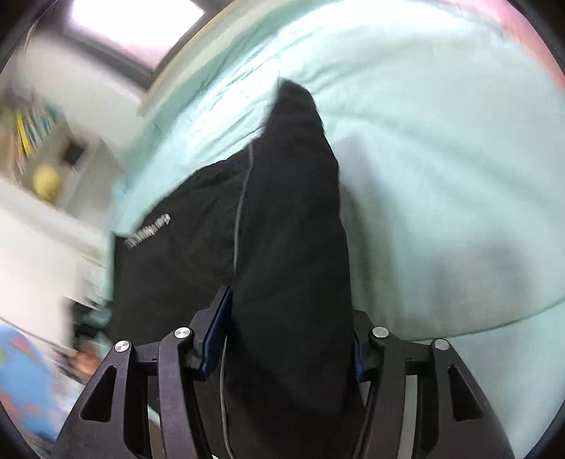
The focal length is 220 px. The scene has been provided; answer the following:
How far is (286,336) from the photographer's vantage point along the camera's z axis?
7.5 centimetres

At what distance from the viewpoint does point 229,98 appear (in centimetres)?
51.2

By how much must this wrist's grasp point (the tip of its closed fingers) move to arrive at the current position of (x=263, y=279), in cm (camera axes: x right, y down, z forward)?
(-0.9, -1.8, -3.9)

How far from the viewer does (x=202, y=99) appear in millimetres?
666

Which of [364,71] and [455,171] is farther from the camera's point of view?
[364,71]

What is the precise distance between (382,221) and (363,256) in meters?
0.03

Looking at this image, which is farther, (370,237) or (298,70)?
(298,70)

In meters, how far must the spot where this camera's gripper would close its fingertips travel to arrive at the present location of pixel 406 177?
0.13

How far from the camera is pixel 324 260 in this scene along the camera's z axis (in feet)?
0.29

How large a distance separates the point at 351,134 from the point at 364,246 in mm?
129

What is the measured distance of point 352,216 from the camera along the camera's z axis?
0.544 ft

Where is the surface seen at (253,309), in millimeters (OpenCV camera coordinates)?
(-12, 31, 87)

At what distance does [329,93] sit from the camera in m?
0.26

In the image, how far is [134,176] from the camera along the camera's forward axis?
3.147 ft

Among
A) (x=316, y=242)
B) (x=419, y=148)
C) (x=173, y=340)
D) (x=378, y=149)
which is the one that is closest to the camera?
(x=173, y=340)

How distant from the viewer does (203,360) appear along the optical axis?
0.06m

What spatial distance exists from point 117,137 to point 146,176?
1.739 feet

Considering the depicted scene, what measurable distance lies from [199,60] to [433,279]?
1.05 m

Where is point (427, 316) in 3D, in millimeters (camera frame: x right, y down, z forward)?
(92, 51, 108)

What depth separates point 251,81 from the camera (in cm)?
47.1

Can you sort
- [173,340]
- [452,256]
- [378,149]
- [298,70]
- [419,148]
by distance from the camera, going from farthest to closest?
[298,70]
[378,149]
[419,148]
[452,256]
[173,340]

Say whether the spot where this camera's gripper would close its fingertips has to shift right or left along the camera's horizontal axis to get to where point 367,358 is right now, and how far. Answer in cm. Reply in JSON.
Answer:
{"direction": "right", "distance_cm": 2.8}

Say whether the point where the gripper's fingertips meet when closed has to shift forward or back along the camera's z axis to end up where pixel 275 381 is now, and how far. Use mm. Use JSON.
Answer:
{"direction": "back", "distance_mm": 60}

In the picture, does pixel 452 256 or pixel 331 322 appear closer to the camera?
pixel 331 322

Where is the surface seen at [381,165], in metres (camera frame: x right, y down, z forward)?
(0.087, -0.062, 0.169)

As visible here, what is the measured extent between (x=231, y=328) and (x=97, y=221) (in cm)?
133.9

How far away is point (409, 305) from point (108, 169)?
1.66 metres
